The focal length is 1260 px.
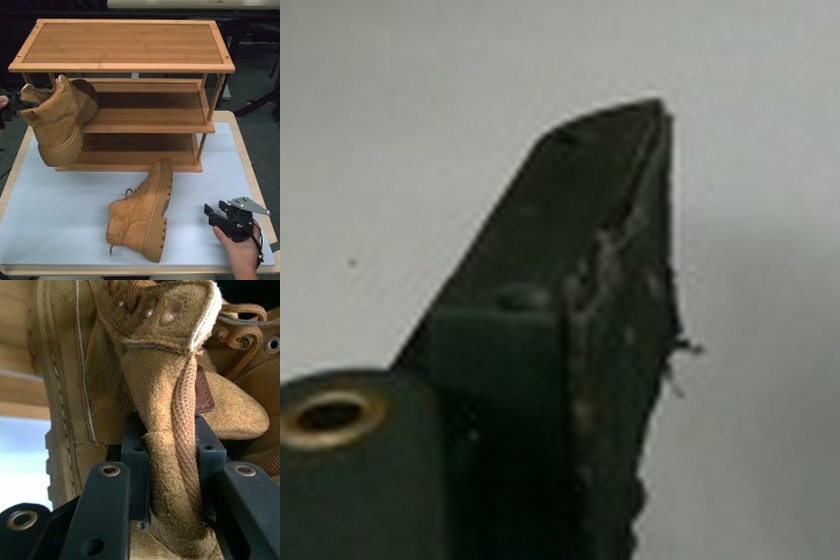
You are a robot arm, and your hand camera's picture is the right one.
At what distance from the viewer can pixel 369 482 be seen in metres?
0.069

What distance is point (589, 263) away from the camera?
8.0cm

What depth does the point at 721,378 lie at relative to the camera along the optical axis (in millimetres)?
130

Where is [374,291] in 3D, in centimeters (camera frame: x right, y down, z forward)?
(-2.0, 0.1, 15.1)

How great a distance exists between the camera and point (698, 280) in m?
0.138

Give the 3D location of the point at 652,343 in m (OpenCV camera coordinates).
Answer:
(0.007, 0.005, 0.095)

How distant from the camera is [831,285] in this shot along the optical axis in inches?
5.18

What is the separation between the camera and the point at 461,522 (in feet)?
0.252

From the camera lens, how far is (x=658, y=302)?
9.6cm

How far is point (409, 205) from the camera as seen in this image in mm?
157

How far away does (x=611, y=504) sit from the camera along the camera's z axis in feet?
0.279
